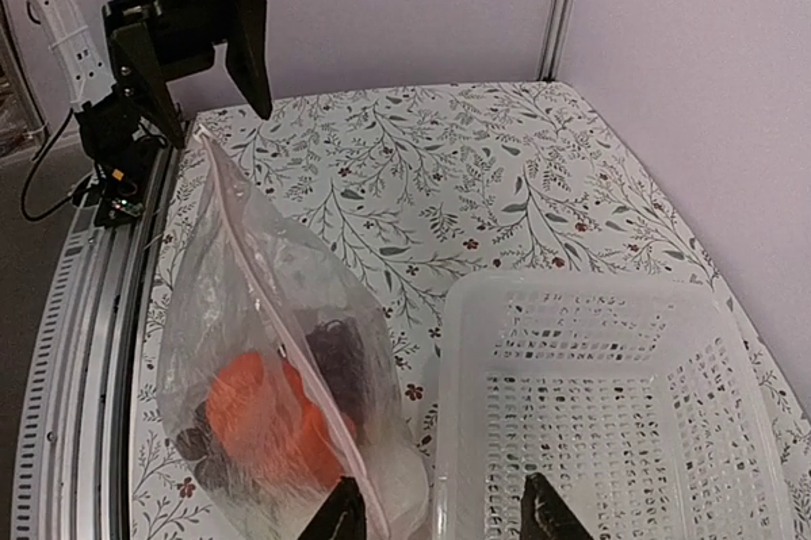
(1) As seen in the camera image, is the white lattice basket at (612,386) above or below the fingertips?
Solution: above
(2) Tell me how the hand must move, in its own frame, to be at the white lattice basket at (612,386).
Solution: 17.6 cm to the right / 20.8 cm down / 26.7 cm forward
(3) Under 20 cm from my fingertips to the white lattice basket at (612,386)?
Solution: no
